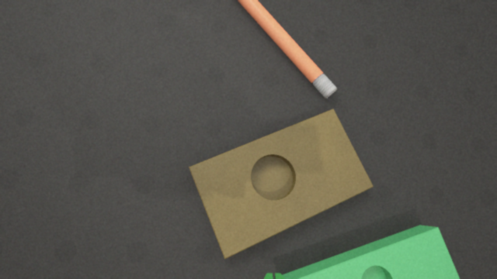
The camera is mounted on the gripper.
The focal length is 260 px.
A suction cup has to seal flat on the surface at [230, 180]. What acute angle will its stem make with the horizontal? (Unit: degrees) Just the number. 90
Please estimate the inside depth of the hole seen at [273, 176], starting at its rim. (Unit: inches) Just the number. 0.3
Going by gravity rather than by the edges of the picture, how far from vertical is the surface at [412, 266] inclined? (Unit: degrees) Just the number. 90
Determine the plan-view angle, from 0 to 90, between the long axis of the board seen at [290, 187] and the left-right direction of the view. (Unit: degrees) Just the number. 24
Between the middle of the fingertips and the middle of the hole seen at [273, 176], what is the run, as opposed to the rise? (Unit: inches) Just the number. 1.7
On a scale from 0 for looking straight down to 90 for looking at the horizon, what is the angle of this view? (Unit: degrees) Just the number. 15
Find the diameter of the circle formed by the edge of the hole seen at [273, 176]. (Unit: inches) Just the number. 1.1
